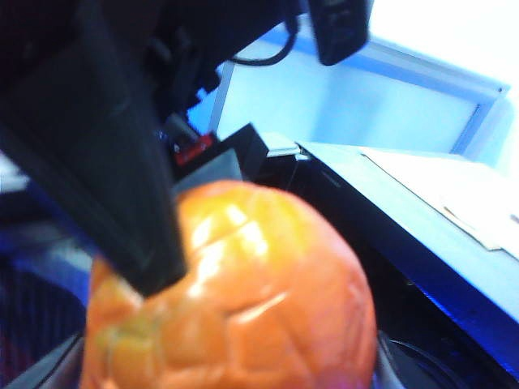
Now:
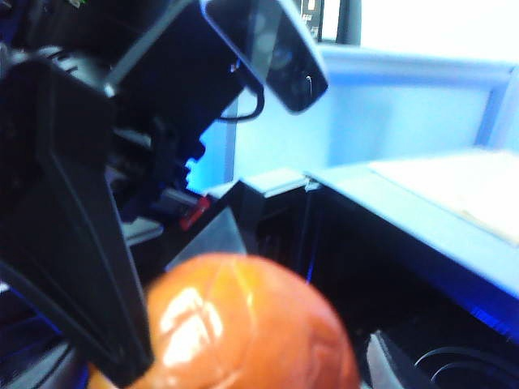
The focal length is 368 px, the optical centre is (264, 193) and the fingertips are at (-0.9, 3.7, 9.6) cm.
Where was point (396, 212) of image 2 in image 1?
[380, 196]
